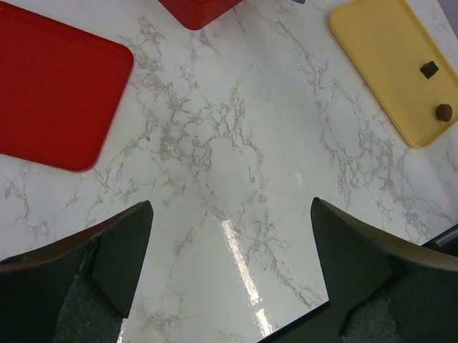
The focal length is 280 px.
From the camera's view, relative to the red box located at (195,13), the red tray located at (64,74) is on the left.
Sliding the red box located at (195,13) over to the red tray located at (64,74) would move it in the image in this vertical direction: down.
